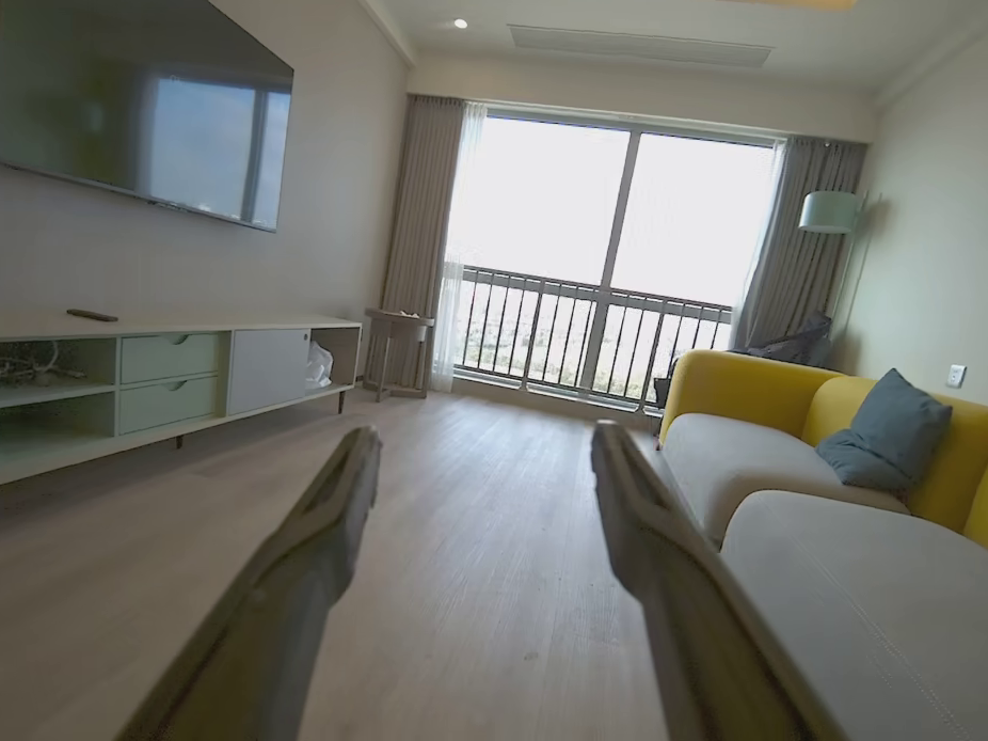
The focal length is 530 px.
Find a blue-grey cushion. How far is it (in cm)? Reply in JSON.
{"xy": [878, 454], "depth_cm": 150.2}
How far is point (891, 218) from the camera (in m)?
2.576
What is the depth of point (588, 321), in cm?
344.9
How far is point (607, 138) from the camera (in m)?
3.307
